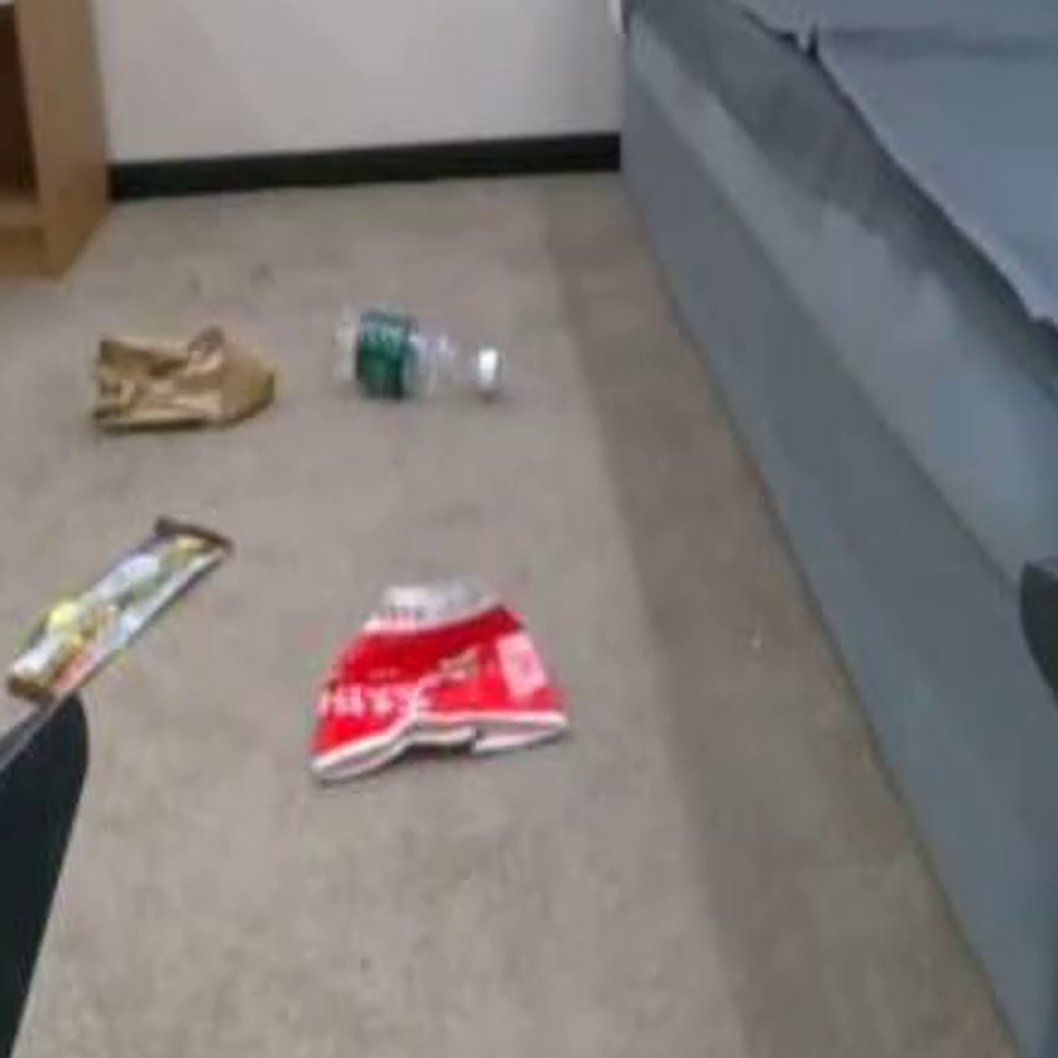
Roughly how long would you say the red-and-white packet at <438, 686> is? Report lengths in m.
Best guess, 0.148 metres.

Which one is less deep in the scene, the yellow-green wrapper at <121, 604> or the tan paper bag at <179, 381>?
The yellow-green wrapper is nearer.

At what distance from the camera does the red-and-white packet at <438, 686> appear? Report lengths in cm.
Somewhere near 77.5 centimetres.

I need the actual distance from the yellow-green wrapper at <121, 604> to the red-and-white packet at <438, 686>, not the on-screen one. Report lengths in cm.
Approximately 27.7 centimetres.

